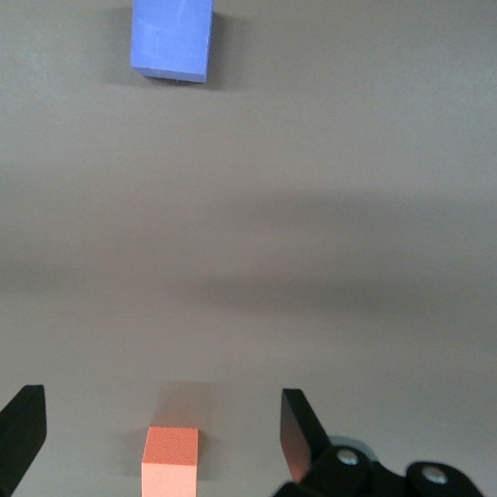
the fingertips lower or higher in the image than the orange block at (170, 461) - Higher.
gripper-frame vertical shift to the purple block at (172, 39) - Up 20.5 cm.
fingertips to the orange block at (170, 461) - 32.9 cm.
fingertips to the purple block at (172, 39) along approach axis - 17.0 cm.
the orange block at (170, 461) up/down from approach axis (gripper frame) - Down 20.6 cm.
